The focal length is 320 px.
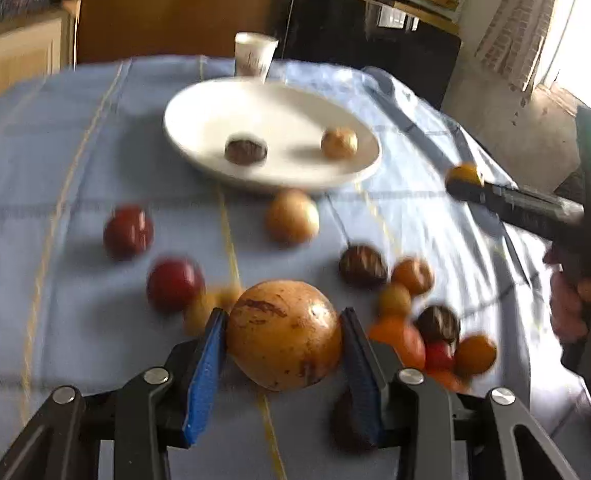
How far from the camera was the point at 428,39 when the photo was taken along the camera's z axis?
4.110 feet

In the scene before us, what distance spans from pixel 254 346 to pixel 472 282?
0.896 ft

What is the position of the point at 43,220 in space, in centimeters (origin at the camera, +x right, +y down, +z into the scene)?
(-22.5, -1.7, 21.7)

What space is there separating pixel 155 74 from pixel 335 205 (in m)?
0.418

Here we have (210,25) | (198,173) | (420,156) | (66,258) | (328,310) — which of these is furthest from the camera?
(210,25)

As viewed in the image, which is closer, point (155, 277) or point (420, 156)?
point (155, 277)

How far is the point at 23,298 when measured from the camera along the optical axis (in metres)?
0.168

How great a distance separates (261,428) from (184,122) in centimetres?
32.1

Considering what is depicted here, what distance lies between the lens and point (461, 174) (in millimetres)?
248

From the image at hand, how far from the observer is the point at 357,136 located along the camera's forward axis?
0.394 m

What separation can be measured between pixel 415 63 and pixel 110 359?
66.02 inches

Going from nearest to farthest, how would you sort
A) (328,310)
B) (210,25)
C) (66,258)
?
(328,310) < (66,258) < (210,25)

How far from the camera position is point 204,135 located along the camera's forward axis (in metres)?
0.344

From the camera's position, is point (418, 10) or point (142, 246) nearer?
point (142, 246)

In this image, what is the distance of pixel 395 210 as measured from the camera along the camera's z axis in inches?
13.34

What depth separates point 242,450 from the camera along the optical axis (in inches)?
5.92

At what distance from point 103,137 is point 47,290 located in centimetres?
21.5

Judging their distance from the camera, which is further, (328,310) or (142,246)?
(142,246)

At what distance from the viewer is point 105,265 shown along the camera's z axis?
0.209m

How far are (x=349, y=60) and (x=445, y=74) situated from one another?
1.981 ft

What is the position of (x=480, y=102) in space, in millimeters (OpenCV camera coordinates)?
(1012, -740, 1390)

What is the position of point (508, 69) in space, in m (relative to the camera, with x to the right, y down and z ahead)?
(1.036, -0.813, 1.105)

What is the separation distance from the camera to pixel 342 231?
295 millimetres
